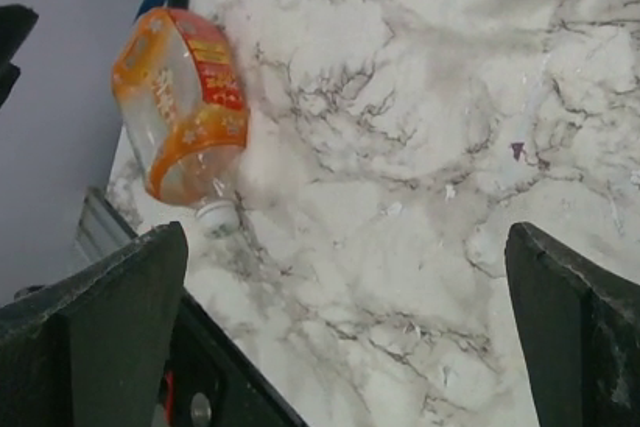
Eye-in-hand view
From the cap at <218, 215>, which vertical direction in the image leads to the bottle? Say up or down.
up
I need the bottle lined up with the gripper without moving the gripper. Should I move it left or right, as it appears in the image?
right
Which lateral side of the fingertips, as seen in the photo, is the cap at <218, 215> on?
left
